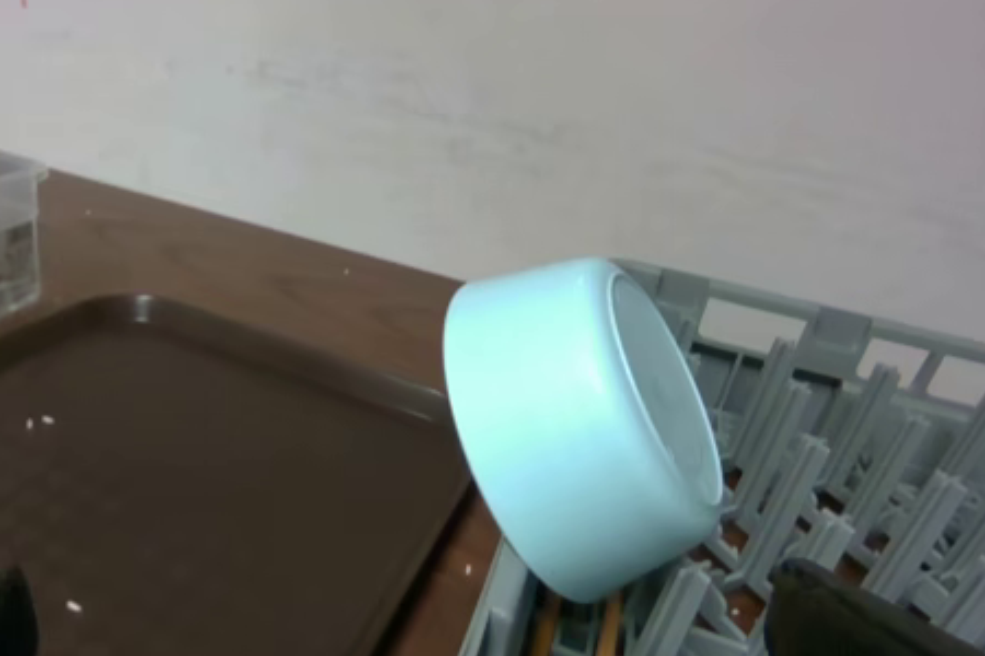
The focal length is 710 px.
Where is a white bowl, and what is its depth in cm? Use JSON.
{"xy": [581, 420], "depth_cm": 19.8}
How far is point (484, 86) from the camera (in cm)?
57.1
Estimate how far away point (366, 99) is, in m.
0.611
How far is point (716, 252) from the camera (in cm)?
55.7
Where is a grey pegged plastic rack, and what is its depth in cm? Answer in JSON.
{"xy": [942, 497], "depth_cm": 28.9}
